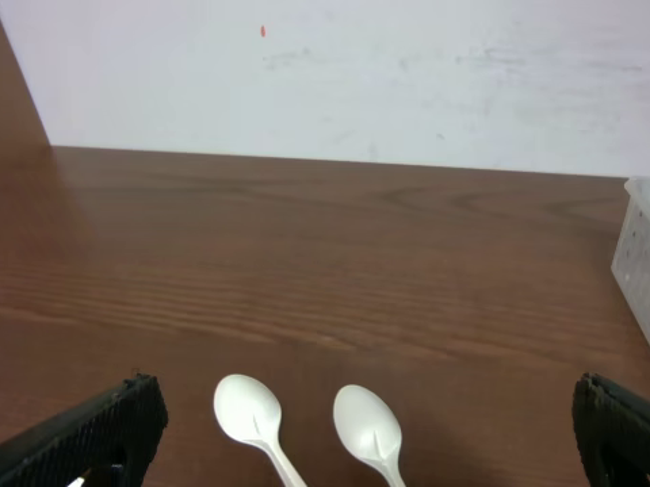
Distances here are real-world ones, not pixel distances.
Any idea how far point x=622, y=149 is from point x=49, y=359? No need to be exact. Tell me briefly.
Looks like 644 mm.
Could you work out the distance between point x=35, y=219 and point x=612, y=305? No need to be exact. Tell me briefly.
About 586 mm.
What distance separates point x=157, y=430 from the camera? No need to be exact. Answer in a sentence.
Its depth is about 97 mm.
Could you work out the distance between point x=457, y=146 and point x=241, y=200? No need to be exact. Tell me briefly.
About 286 mm.
So which is further, point x=241, y=200 or point x=49, y=359? Answer in a sentence.
That's point x=241, y=200.
